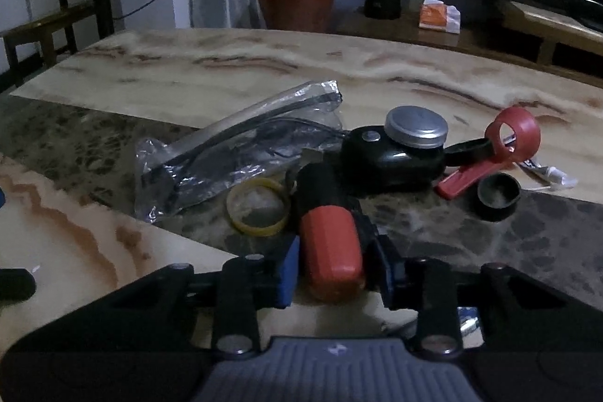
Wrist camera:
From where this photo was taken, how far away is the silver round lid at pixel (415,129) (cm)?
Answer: 19.8 centimetres
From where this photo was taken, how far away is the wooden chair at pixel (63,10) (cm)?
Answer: 93.1 centimetres
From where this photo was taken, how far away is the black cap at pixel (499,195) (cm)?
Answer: 20.3 centimetres
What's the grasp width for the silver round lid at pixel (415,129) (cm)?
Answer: 3.8 centimetres
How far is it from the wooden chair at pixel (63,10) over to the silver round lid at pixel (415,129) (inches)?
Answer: 56.5 inches
